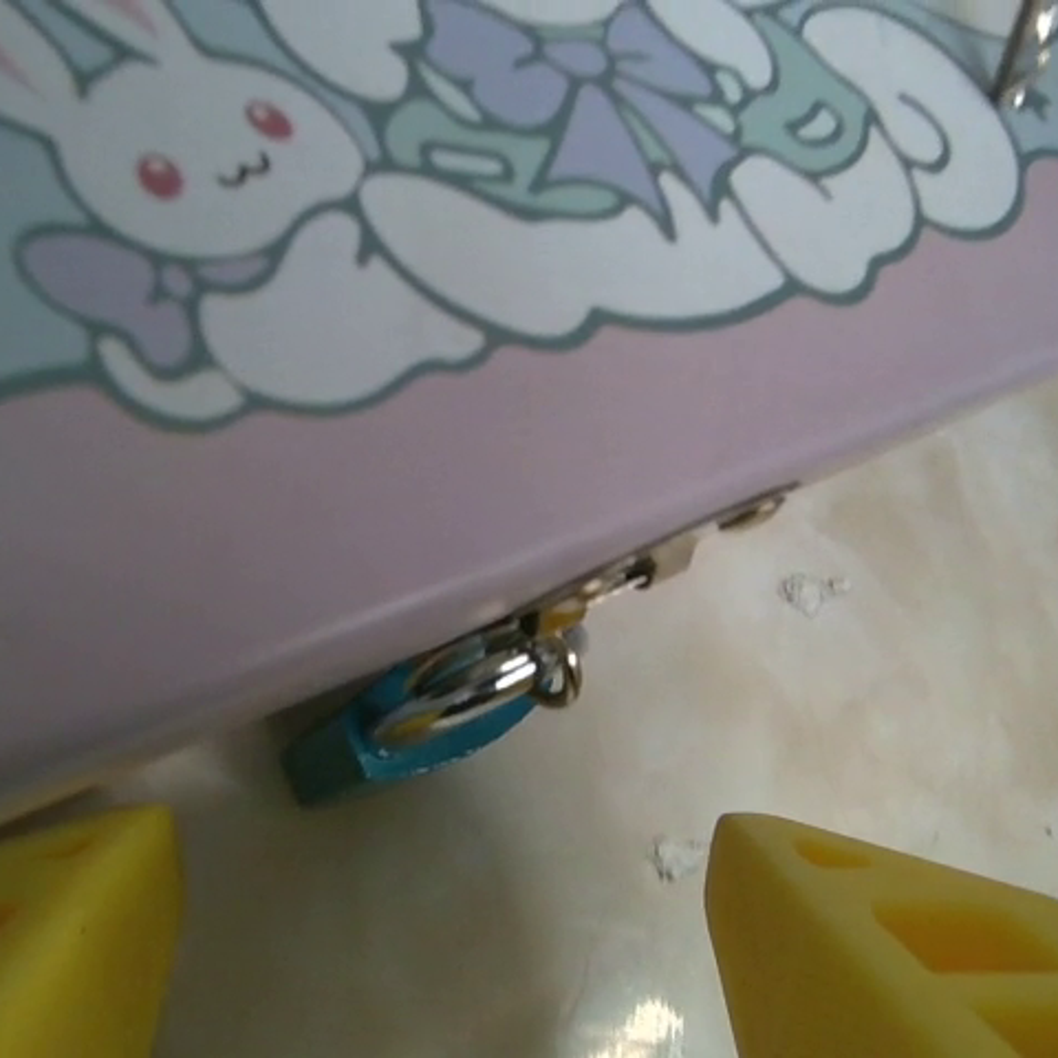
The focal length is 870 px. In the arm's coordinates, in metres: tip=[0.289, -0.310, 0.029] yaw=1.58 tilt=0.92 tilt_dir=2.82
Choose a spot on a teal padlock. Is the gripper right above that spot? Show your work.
Teal padlock: pixel (404, 732)
Where the gripper would land: (395, 857)
Gap right in the picture ≈ -0.007 m
Gap up in the picture ≈ 0.011 m
Picture right, in the arm's axes = (cos(yaw), sin(yaw)) = (cos(1.58), sin(1.58)) = (-0.009, 1.000)
Picture up, in the arm's axes = (-sin(yaw), cos(yaw)) = (-1.000, -0.009)
Move = gap right * picture right + gap up * picture up = -0.007 * (-0.009, 1.000) + 0.011 * (-1.000, -0.009) = (-0.011, -0.007) m
Target = tip + move = (0.289, -0.310) + (-0.011, -0.007) = (0.278, -0.317) m
Length of the move = sqrt((-0.011)^2 + (-0.007)^2) = 0.013 m
Lined up (within 0.02 m)? 0.013 < 0.02, so yes
